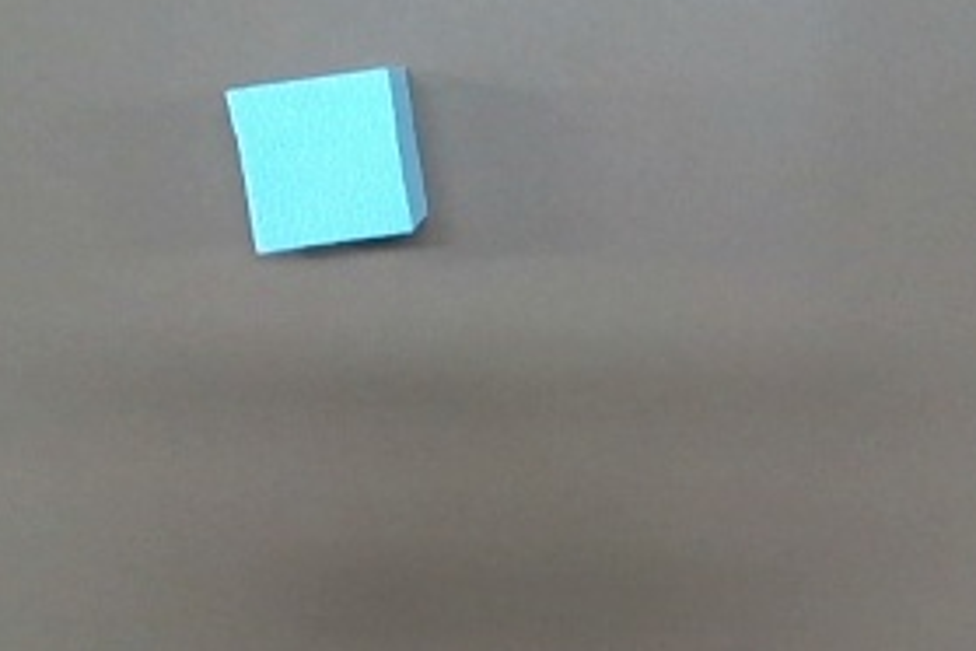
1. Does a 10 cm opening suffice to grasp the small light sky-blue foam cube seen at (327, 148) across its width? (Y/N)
Y
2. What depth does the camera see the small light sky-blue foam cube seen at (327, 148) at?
approximately 49.9 cm
